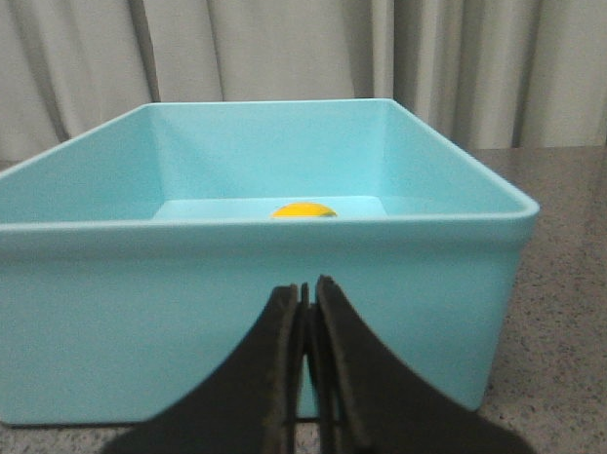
<question>which one is more distant the surface at (370, 424) or the surface at (73, 49)</question>
<answer>the surface at (73, 49)</answer>
<question>Between the surface at (325, 54) and the surface at (180, 246), which is nearer the lens?</question>
<answer>the surface at (180, 246)</answer>
<question>Say the depth of the surface at (110, 9). [millimetres]</question>
<answer>approximately 574 mm</answer>
<question>How far does the surface at (525, 26) lie from the point of view of this shot? [millimetres]</question>
<answer>approximately 632 mm</answer>
<question>Compute the norm of the vector from the surface at (73, 49) to the surface at (178, 67). [millimetres]</question>
<answer>approximately 134 mm</answer>
